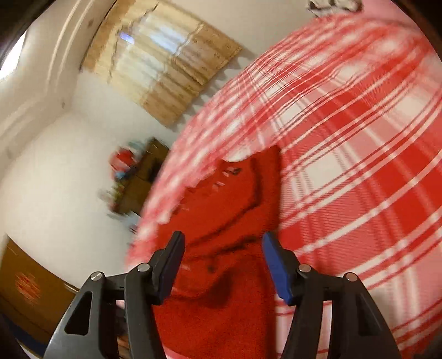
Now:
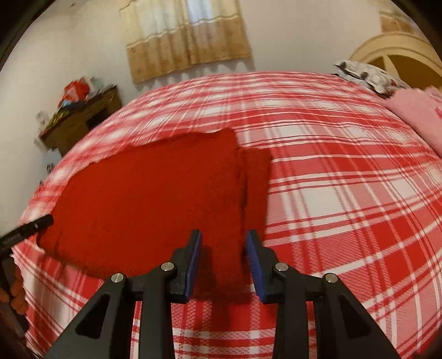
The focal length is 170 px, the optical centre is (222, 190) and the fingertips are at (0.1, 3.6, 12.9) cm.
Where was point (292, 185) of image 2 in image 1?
[298, 168]
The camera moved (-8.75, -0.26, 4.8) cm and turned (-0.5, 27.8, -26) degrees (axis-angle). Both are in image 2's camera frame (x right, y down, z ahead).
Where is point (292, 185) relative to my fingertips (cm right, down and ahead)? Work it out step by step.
Same point in image 1: (298, 168)
Lens distortion: small
Without the rotation = (298, 168) rotated by (0.5, -27.8, 26) degrees = (216, 183)
Parallax in x = 216 - 292 = -76 px
Pixels from centre = 216 - 222 = -6 px
Depth = (focal length * move right - pixels from centre * move ahead) / parallax = (170 * (-8.75) - (-6) * 4.8) / (-76) = (-1487.5 - (-28.8)) / (-76) = -1458.7 / (-76) = 19.2 cm
Right of the camera ~ 8.4 cm
Down from the camera ~ -0.6 cm
From the fingertips = (right, down, depth) - fingertips = (8.4, -0.6, 19.2) - (0.1, 3.6, 12.9) = (8.3, -4.2, 6.3) cm
Between the fingers? no
